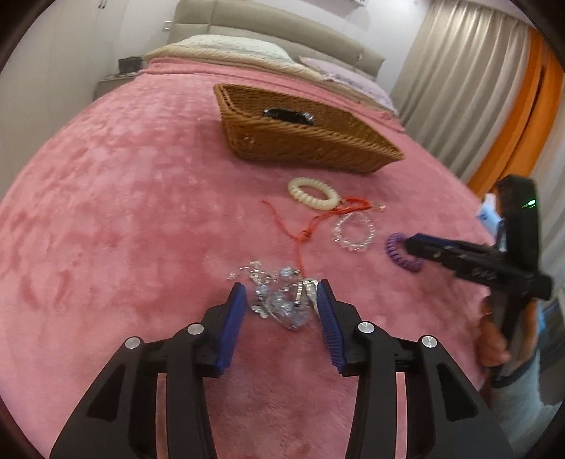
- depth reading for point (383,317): 5.7 in.
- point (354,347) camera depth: 2.6 in.
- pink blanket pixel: (123,211)
